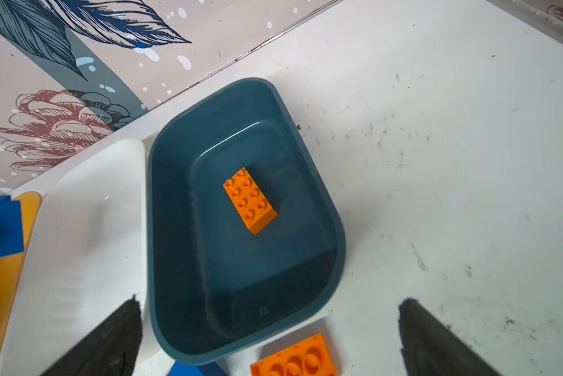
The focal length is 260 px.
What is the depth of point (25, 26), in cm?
37.9
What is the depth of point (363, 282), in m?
0.218
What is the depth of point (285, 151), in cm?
30.7
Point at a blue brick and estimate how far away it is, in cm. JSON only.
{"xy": [0, 209], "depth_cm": 20.1}
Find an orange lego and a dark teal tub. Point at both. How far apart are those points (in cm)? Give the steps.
Orange lego: pixel (257, 212), depth ≈ 26.1 cm
Dark teal tub: pixel (237, 283), depth ≈ 25.3 cm
Offset across the image ≈ 6.6 cm
Depth offset = 26.1 - 25.3 = 0.8 cm
Straight-line distance = √(offset across the image² + depth offset²) = √(6.6² + 0.8²) = 6.6 cm
